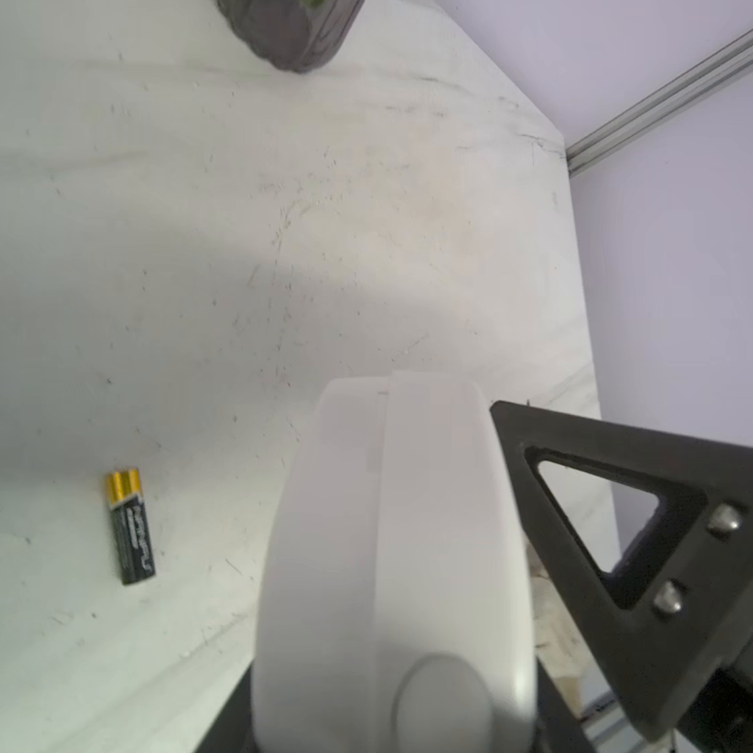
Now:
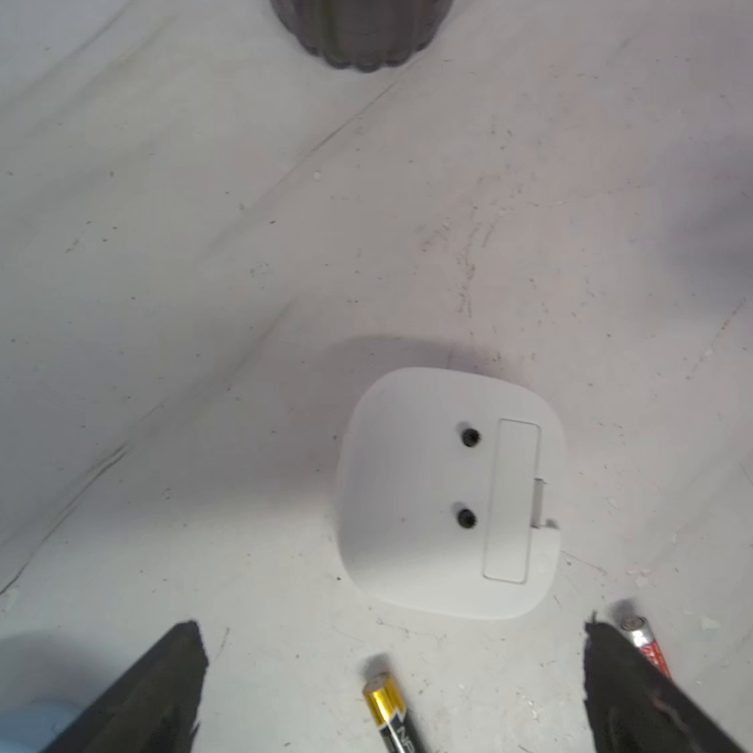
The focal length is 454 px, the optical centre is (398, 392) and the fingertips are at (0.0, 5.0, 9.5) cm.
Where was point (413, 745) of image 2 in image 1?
[143, 525]
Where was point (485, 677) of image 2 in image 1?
[214, 501]
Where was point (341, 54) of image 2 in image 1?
[242, 30]
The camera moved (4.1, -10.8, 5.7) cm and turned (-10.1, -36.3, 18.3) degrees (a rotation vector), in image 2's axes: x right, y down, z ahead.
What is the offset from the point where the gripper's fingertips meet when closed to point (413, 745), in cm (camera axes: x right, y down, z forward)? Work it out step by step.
Match in image 1: (143, 525)
Lens distortion: small
Without the rotation = (143, 525) rotated by (10.1, 36.3, -18.3) degrees = (487, 451)
Parallax in y = 451 - 745 = -294 px
Pixels from centre = 451 - 392 = 59 px
Depth = (focal length × move down - pixels from centre × move ahead) / parallax = (454 × (-10.8) - 59 × 5.7) / (-294) = (-4903.2 - 336.3) / (-294) = -5239.5 / (-294) = 17.8 cm
Right of the camera ≈ 0.6 cm
Down from the camera ≈ 13.0 cm
Offset = (right, down, depth) - fingertips = (0.6, 13.0, 17.8) - (0.0, 5.0, 9.5) = (0.6, 8.0, 8.3) cm
Between the fingers? no
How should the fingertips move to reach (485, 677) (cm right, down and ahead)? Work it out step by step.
Match in image 1: (214, 501)
Lens distortion: small
Without the rotation = (214, 501) rotated by (10.1, 36.3, -18.3) degrees = (539, 419)
Parallax in y = 419 - 677 = -258 px
Pixels from centre = 419 - 392 = 27 px
Depth = (focal length × move down - pixels from centre × move ahead) / parallax = (454 × (-10.8) - 27 × 5.7) / (-258) = (-4903.2 - 153.9) / (-258) = -5057.1 / (-258) = 19.6 cm
Right of the camera ≈ 3.8 cm
Down from the camera ≈ 11.5 cm
Offset = (right, down, depth) - fingertips = (3.8, 11.5, 19.6) - (0.0, 5.0, 9.5) = (3.8, 6.5, 10.1) cm
Between the fingers? no
